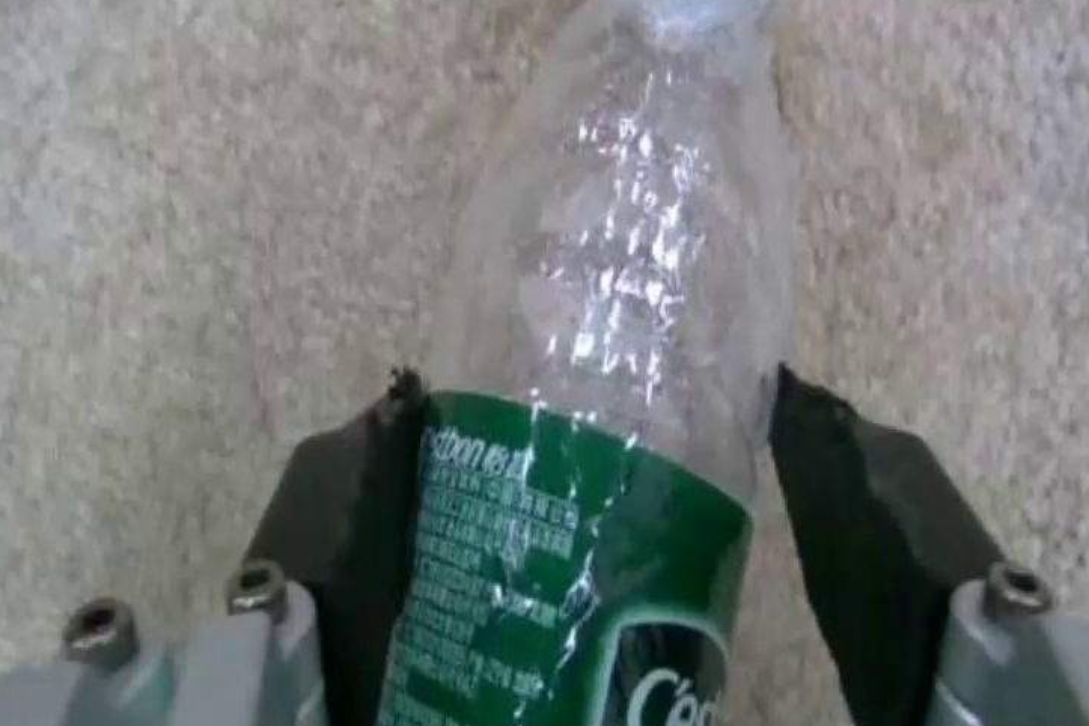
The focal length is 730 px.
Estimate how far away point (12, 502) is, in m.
0.166
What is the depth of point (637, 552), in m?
0.102
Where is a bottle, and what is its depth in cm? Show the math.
Location: (613, 324)
Endpoints: (429, 375), (762, 437)
Span in the image = sqrt((762 - 429)**2 + (437 - 375)**2) = 339 px
True span ~ 5.5 cm
Distance = focal length * true span / span in the image = 730 * 5.5 / 339 = 11.8 cm
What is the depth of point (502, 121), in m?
0.172
